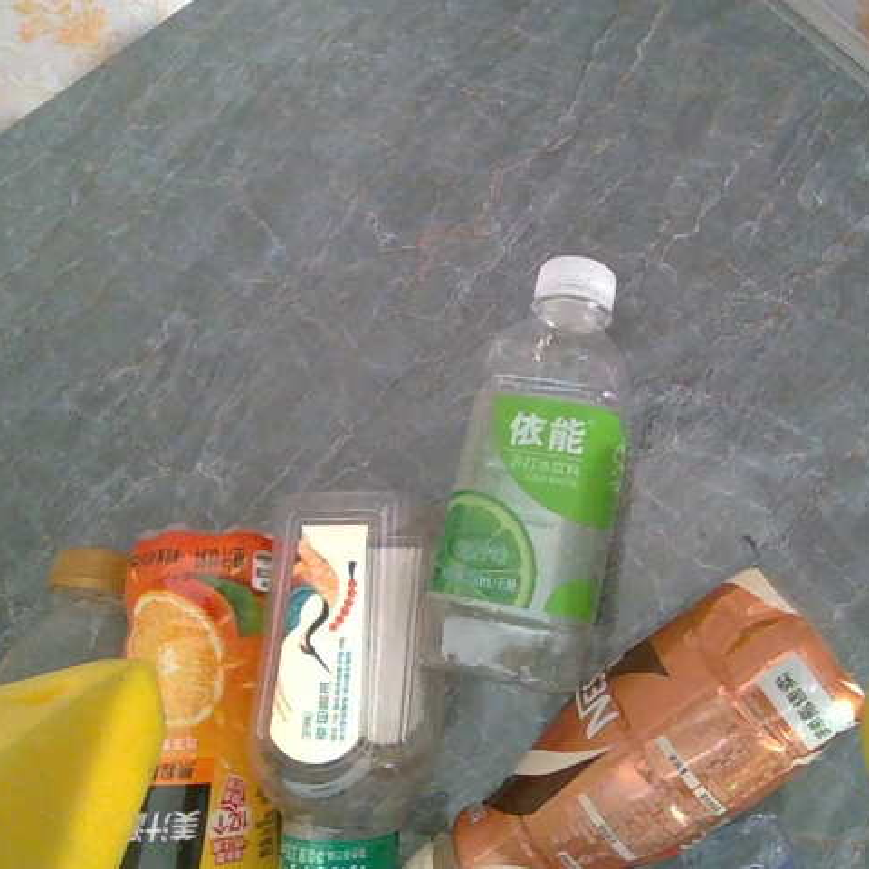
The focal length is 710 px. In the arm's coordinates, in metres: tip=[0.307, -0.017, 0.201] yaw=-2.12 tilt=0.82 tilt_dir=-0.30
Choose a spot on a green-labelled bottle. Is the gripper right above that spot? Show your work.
Green-labelled bottle: at (540, 480)
Spot straight below the gripper: (626, 682)
Error right in the image: about -0.024 m
Error up in the image: about 0.064 m
Image right, in the arm's axes = (cos(yaw), sin(yaw)) = (cos(-2.12), sin(-2.12)) = (-0.522, -0.853)
Image up, in the arm's axes = (-sin(yaw), cos(yaw)) = (0.853, -0.522)
Move = error right * image right + error up * image up = -0.024 * (-0.522, -0.853) + 0.064 * (0.853, -0.522) = (0.067, -0.013) m
Goal = tip + move = (0.307, -0.017) + (0.067, -0.013) = (0.374, -0.030) m
Length of the move = sqrt(0.067^2 + (-0.013)^2) = 0.068 m
Lined up (within 0.02 m)? 0.068 >= 0.02, so no
